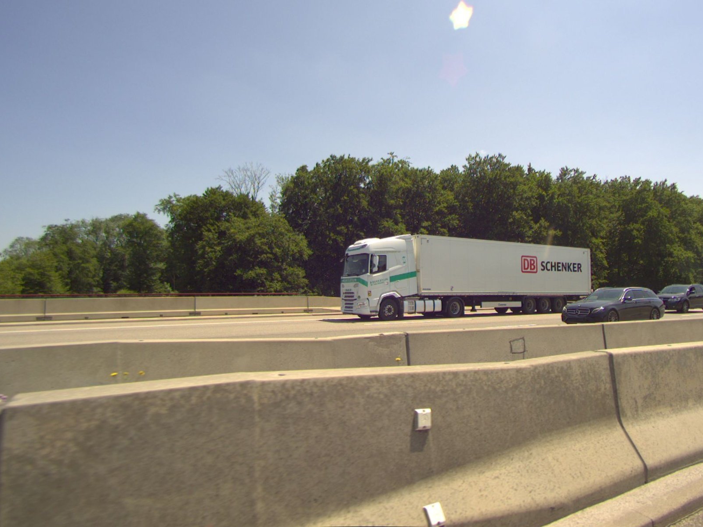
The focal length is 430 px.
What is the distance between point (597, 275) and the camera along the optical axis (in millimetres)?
27623

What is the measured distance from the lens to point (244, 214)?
186ft

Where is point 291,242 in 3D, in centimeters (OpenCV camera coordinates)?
(-716, -245, 5225)

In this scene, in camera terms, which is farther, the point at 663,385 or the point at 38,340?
the point at 38,340

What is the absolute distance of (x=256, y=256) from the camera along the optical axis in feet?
166

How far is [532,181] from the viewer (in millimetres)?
74548

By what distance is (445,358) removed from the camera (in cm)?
481

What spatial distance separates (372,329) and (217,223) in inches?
1704

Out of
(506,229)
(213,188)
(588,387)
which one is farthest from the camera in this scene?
(506,229)

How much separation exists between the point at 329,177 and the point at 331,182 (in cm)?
93

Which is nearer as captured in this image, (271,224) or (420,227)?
(271,224)

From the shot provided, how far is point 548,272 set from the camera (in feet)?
83.3

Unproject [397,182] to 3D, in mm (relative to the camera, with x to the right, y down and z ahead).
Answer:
(6711, -11336, 62899)

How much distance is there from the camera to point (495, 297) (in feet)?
75.5

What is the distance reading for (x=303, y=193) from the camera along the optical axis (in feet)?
205

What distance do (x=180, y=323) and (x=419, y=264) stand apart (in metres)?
11.1

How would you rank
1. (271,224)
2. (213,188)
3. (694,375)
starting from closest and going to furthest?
(694,375)
(271,224)
(213,188)

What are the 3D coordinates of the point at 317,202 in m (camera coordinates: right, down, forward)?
(-4.72, -8.12, 60.73)

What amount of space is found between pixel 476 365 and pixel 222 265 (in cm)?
4545

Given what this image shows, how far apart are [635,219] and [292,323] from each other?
3148 inches

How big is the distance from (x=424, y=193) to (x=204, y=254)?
108 feet

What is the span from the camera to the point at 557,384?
2828 mm

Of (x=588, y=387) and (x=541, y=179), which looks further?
(x=541, y=179)
